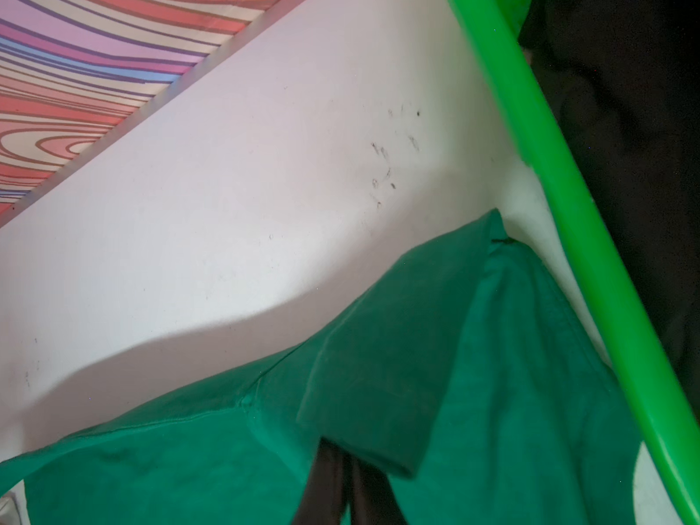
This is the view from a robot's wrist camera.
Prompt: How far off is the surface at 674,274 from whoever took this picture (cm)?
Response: Approximately 10.7cm.

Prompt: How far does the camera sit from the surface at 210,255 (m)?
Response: Approximately 0.282m.

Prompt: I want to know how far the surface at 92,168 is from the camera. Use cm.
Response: Approximately 34.4cm.

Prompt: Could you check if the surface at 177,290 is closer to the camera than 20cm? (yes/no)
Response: No.

